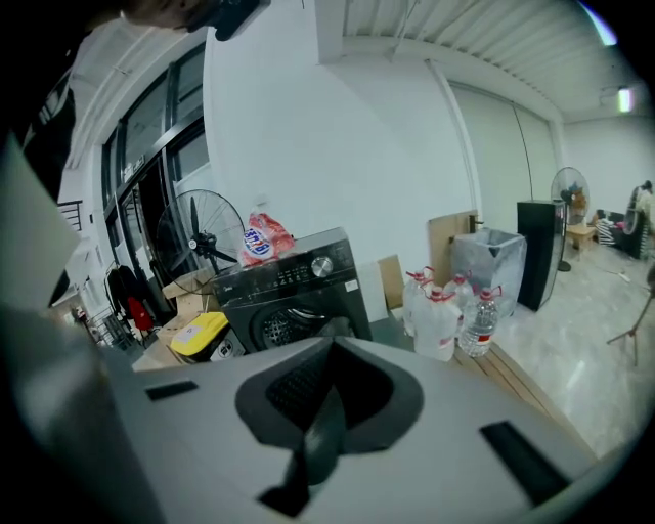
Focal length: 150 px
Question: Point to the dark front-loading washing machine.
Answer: <298, 291>

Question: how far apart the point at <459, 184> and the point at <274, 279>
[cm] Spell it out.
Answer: one hundred seventy-four centimetres

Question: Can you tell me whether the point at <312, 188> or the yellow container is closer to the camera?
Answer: the yellow container

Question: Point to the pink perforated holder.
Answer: can't see any pink perforated holder

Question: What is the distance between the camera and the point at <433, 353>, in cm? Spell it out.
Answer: seventy-nine centimetres

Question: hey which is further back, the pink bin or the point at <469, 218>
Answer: no pink bin in this image

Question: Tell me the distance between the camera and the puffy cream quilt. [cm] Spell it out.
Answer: puffy cream quilt not found

